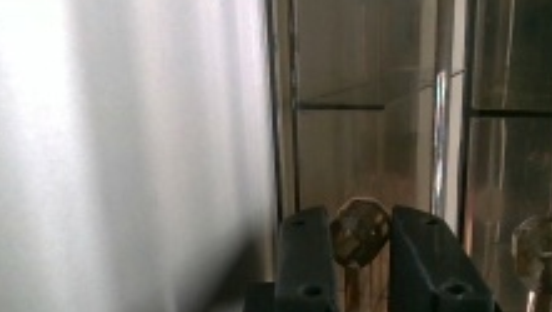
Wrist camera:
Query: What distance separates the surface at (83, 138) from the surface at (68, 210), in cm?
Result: 0.9 cm
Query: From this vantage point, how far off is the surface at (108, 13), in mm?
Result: 70 mm
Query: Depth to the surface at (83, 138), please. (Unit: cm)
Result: 6.7 cm
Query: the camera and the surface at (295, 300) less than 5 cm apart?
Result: No
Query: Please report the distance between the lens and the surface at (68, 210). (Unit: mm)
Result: 65 mm
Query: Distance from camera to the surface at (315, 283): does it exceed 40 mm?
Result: Yes
